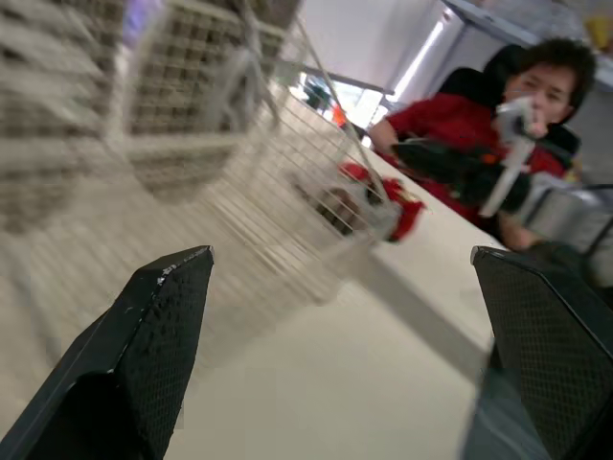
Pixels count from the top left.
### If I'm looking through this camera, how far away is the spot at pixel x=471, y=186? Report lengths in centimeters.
~37.1cm

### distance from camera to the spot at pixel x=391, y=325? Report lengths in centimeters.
~36.1cm

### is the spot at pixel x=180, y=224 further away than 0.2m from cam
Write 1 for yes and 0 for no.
1

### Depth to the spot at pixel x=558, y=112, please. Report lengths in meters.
~0.910m

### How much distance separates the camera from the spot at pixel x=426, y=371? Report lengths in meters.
~0.333m

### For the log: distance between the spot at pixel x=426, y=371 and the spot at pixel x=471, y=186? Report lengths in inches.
~7.1in

